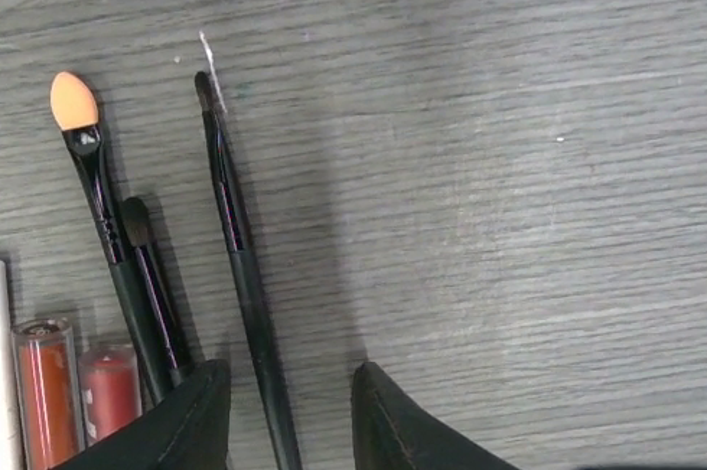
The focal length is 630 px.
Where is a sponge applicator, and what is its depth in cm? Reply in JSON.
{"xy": [78, 101], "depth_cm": 13.0}
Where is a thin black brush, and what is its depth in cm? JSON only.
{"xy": [251, 291], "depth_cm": 14.2}
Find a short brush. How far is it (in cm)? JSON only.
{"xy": [155, 291], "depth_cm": 14.0}
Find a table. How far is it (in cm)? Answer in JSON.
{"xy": [635, 163], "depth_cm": 13.6}
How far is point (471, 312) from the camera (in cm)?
14.6
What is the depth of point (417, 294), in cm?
14.5
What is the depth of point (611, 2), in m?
0.126
